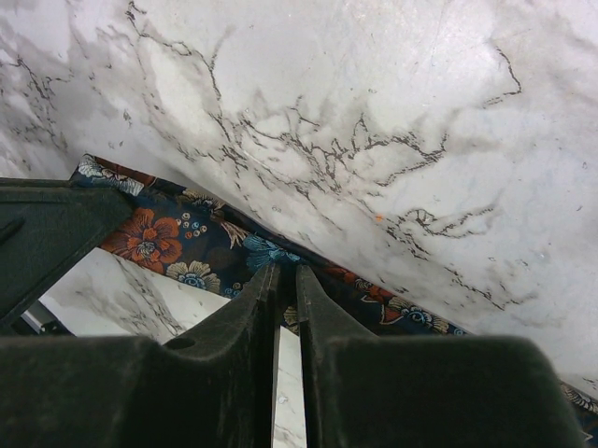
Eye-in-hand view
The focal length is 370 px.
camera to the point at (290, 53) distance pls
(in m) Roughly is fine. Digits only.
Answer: 0.13
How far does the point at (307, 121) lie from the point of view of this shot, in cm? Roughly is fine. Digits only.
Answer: 14
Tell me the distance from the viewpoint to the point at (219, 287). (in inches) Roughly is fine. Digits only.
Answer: 6
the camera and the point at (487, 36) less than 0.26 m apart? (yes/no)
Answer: Yes.
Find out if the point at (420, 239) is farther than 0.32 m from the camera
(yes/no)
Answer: No.
